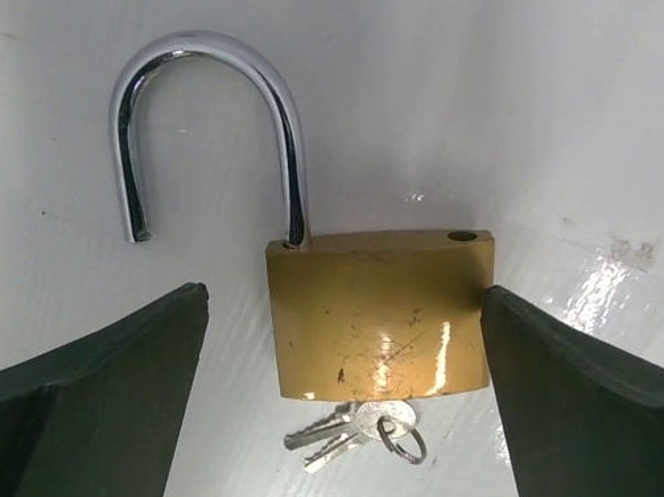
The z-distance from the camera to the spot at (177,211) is 16.1cm.
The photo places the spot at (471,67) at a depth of 14.3cm.
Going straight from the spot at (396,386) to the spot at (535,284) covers 5.6cm.
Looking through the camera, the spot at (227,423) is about 18.8cm away.
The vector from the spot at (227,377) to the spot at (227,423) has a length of 1.9cm.
